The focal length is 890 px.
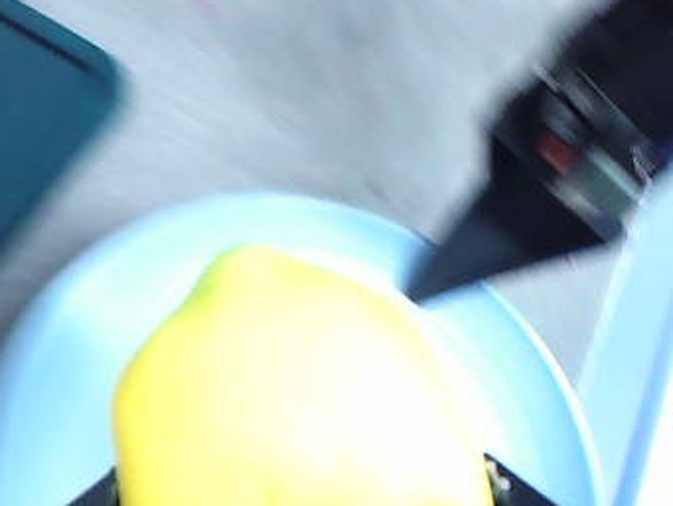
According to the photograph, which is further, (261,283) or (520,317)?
(520,317)

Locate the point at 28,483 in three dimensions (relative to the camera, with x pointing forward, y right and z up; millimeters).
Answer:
(329, -115, -86)

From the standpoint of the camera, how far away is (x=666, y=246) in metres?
0.471

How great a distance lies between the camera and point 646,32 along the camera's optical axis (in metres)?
0.269

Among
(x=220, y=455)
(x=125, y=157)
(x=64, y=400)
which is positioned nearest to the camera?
(x=220, y=455)

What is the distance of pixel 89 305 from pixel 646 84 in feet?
0.731

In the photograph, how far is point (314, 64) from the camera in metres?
0.470

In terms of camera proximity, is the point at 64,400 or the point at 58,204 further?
the point at 58,204

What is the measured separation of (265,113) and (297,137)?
2.0 cm

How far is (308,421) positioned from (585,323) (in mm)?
351

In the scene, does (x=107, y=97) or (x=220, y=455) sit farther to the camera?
(x=107, y=97)

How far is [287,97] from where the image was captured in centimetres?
45.5

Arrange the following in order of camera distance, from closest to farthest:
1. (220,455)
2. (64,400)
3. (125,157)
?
(220,455) < (64,400) < (125,157)

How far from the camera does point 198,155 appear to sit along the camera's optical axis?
42.4 cm

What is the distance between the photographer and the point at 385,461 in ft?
0.342

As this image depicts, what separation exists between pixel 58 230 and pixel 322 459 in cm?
31.0

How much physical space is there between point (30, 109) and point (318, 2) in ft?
0.551

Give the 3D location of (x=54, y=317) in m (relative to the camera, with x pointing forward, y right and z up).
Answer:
(0.352, -0.112, -0.025)

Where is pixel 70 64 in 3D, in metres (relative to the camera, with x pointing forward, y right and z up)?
(0.427, -0.126, 0.089)

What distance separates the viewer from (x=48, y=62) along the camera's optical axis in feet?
1.395

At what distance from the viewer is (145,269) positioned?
0.375m

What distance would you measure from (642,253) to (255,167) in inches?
7.96

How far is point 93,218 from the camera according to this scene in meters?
0.395
